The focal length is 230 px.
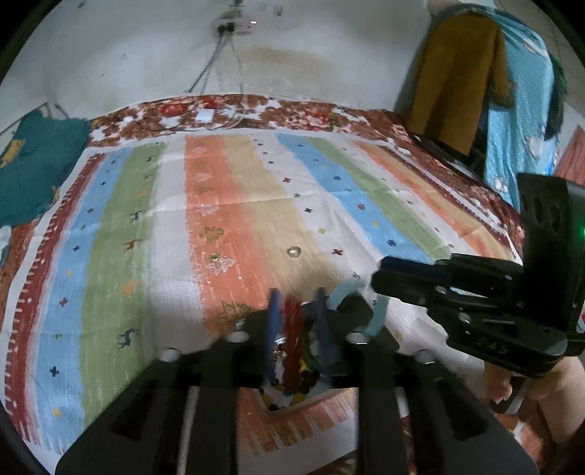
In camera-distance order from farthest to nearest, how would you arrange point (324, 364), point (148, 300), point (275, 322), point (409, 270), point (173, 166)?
point (173, 166) > point (148, 300) > point (409, 270) > point (275, 322) > point (324, 364)

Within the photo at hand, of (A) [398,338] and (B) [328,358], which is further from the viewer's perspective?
(A) [398,338]

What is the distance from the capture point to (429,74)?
853mm

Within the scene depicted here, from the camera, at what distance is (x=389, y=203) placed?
547 mm

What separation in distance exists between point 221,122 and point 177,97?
1.087 feet

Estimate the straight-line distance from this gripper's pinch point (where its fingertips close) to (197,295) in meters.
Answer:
0.189

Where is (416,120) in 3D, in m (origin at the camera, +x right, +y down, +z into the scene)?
(0.702, -0.713, 1.042)

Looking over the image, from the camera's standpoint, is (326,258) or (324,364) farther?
(326,258)

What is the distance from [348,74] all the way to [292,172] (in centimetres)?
92.4

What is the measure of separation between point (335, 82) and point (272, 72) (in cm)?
36.0

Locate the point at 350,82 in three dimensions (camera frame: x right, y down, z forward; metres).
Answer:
(0.307, -0.910, 1.020)

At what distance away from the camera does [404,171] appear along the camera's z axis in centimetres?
78.0

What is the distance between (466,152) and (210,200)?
1208mm

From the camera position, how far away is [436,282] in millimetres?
121

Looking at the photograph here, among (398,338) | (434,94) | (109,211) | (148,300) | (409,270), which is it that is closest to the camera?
(409,270)

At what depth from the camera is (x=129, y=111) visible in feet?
2.178

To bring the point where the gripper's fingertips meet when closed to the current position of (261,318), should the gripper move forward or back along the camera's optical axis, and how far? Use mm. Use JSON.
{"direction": "back", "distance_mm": 38}

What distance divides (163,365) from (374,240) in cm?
41.3

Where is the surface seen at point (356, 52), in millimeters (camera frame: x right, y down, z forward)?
(334, -1051, 885)

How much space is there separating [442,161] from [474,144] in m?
0.247

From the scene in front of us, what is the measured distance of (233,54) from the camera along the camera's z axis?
2.395 feet

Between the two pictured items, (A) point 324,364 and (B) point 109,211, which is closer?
(A) point 324,364

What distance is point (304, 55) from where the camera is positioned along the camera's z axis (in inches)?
33.07

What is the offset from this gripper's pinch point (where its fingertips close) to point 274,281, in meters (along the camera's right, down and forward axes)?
(-0.031, 0.021, 0.180)

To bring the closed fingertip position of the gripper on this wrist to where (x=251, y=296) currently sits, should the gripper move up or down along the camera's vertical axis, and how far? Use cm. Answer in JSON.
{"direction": "down", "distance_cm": 3.7}

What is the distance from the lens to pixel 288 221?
41.2 centimetres

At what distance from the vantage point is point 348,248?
38.6 centimetres
